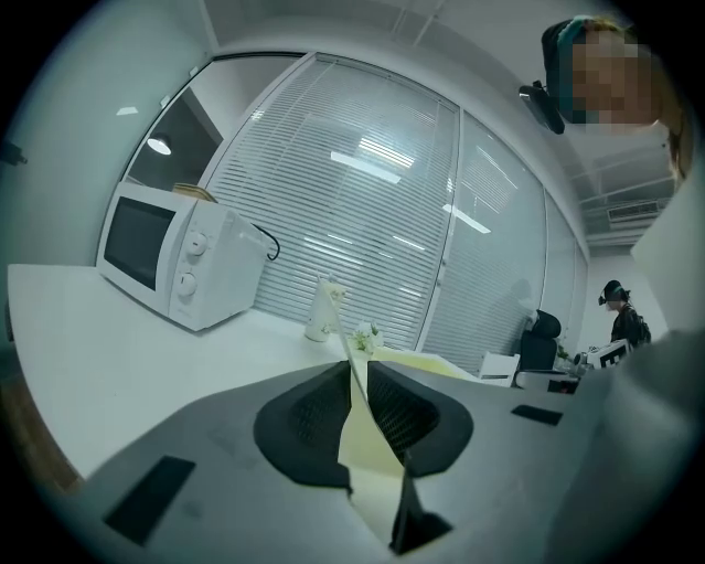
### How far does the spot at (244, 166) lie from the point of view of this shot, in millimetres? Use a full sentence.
The spot at (244, 166) appears at a camera distance of 534 millimetres.

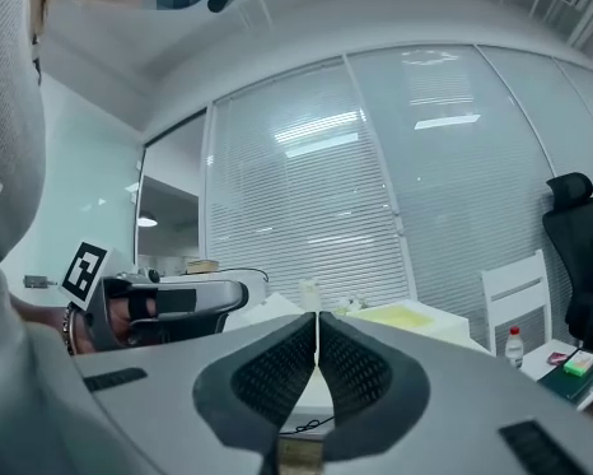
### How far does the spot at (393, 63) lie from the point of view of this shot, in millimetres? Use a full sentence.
The spot at (393, 63) appears at a camera distance of 863 millimetres.

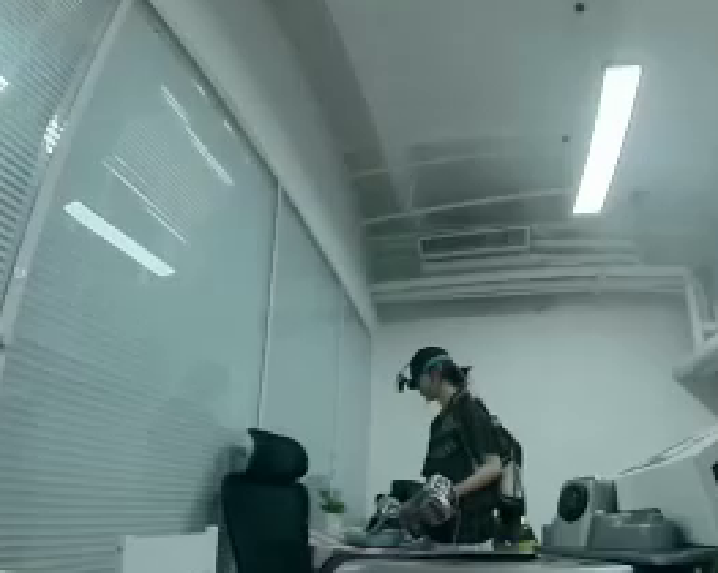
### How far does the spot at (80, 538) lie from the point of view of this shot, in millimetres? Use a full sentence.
The spot at (80, 538) appears at a camera distance of 615 millimetres.

